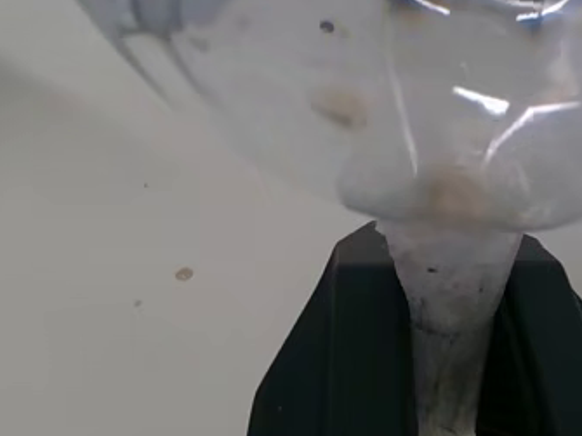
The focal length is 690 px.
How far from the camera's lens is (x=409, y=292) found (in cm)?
7.1

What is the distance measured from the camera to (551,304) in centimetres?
6.9

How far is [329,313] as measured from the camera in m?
0.070

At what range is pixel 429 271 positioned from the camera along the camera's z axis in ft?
0.228

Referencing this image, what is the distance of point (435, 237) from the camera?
2.71 inches

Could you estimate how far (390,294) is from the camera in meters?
0.070

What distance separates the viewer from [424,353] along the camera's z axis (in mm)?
73
